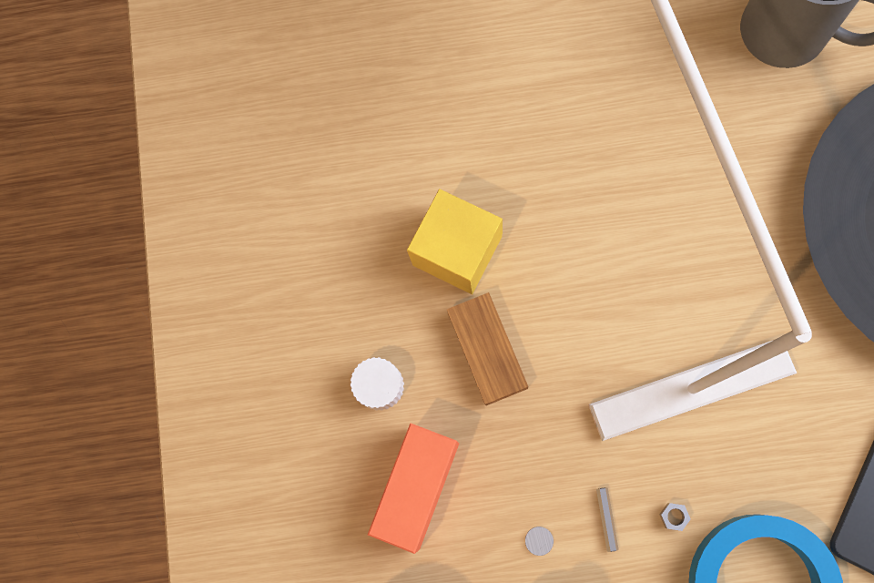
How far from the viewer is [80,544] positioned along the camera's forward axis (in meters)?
1.538

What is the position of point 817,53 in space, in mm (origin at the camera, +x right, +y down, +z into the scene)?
(315, -197, 784)

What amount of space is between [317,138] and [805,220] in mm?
406

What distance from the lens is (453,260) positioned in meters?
0.726

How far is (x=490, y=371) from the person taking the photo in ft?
2.439

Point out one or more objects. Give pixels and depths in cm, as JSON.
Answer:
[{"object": "nut", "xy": [684, 513], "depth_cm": 72.1}]

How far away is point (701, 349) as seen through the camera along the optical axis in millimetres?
755

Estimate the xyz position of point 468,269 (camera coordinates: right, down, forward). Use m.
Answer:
(0.024, -0.017, 0.724)

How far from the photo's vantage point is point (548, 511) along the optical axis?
2.421ft

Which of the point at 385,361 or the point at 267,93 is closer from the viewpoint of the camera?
the point at 385,361

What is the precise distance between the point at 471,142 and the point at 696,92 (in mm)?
326

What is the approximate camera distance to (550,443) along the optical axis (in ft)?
2.454

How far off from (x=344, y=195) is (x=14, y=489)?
1.065 meters

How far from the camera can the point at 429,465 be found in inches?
27.63

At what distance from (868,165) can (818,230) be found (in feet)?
0.253

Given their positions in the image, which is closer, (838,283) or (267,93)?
(838,283)

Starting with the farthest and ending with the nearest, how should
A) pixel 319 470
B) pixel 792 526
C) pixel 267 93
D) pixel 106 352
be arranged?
pixel 106 352, pixel 267 93, pixel 319 470, pixel 792 526

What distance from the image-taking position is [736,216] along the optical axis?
77.5 cm
